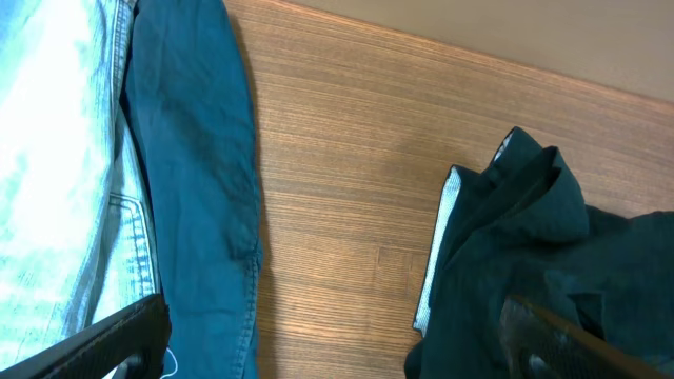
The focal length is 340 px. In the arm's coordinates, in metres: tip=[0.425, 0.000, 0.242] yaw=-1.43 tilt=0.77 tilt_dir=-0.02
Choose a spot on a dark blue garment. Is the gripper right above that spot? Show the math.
Dark blue garment: pixel (191, 115)
Spot straight below the gripper: (294, 299)
Offset right in the image ≈ -0.108 m
Offset up in the image ≈ 0.165 m
Image right, in the arm's axes = (cos(yaw), sin(yaw)) = (cos(-1.43), sin(-1.43)) = (0.140, -0.990)
Image up, in the arm's axes = (-sin(yaw), cos(yaw)) = (0.990, 0.140)
Move = offset right * image right + offset up * image up = -0.108 * (0.140, -0.990) + 0.165 * (0.990, 0.140) = (0.148, 0.130) m
Goal = tip + move = (0.425, 0.000) + (0.148, 0.130) = (0.573, 0.130) m
Length of the move = sqrt(0.148^2 + 0.130^2) = 0.197 m
Lined up (within 0.02 m)? 0.197 >= 0.02, so no
